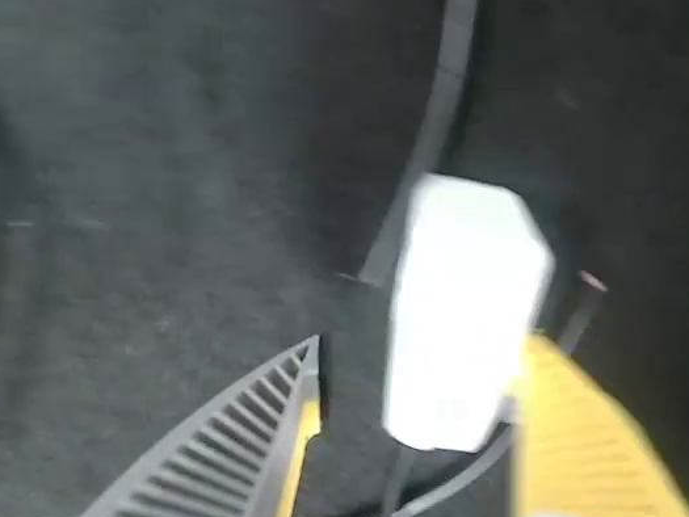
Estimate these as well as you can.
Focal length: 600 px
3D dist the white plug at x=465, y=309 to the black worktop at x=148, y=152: 72 mm
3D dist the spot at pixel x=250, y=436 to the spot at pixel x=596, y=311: 87 mm
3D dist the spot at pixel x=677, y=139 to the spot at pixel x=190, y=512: 115 mm
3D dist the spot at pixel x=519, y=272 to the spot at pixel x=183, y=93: 74 mm
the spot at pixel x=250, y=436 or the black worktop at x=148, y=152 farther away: The black worktop at x=148, y=152
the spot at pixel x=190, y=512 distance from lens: 81 mm
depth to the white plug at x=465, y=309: 111 mm
